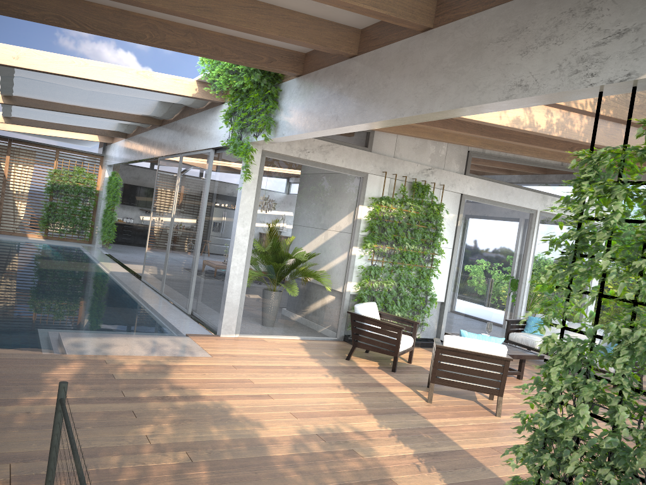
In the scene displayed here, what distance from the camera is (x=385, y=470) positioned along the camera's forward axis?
13.5 ft

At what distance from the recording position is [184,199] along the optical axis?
33.2ft

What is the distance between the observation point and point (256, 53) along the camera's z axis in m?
6.22

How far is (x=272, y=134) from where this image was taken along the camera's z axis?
6.99 m

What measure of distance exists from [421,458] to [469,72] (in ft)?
9.79

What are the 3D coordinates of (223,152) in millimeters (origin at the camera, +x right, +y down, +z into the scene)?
(-1584, -1424, 8865)

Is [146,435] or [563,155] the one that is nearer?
[146,435]

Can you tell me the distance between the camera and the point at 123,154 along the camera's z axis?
634 inches

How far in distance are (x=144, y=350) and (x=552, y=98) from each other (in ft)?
16.6

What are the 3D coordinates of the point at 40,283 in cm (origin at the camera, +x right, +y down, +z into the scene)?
(-525, 75, 1037)

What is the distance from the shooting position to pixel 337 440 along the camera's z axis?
4.55m

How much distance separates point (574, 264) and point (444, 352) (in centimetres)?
310

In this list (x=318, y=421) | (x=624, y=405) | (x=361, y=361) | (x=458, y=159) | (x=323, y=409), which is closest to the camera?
(x=624, y=405)

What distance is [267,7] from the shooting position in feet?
16.4

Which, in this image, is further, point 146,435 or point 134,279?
point 134,279

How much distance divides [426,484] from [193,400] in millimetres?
2169

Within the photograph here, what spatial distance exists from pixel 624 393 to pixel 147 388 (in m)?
3.93

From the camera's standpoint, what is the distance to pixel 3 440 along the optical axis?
3.67 metres

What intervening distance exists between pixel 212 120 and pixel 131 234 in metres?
13.2

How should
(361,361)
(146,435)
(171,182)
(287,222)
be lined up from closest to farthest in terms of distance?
(146,435), (361,361), (287,222), (171,182)

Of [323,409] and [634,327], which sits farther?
[323,409]

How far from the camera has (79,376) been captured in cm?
517

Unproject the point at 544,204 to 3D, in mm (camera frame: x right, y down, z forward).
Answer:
(4239, -732, 10725)
